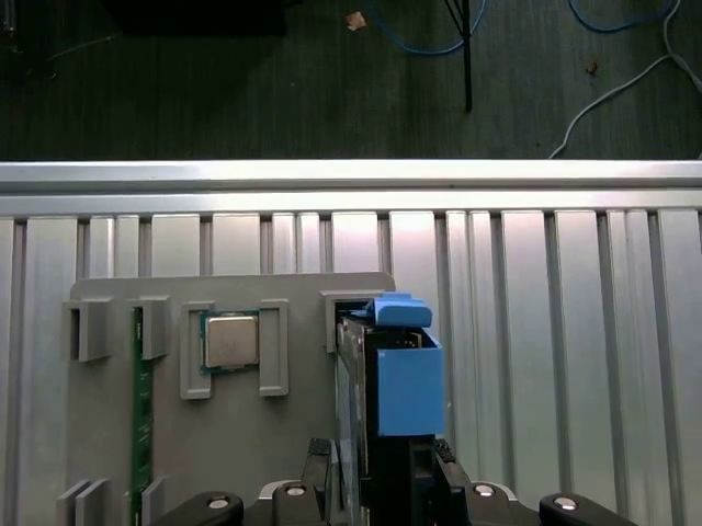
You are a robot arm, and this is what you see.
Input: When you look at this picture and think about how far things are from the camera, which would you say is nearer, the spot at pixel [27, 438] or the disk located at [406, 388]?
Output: the disk located at [406, 388]
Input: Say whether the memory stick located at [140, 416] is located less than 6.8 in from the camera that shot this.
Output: no
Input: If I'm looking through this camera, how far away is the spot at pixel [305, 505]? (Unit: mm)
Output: 98 mm
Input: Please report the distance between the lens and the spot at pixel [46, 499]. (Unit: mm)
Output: 259 mm
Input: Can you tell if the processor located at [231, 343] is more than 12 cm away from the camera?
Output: yes
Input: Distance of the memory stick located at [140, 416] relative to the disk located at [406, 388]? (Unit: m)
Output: 0.186 m
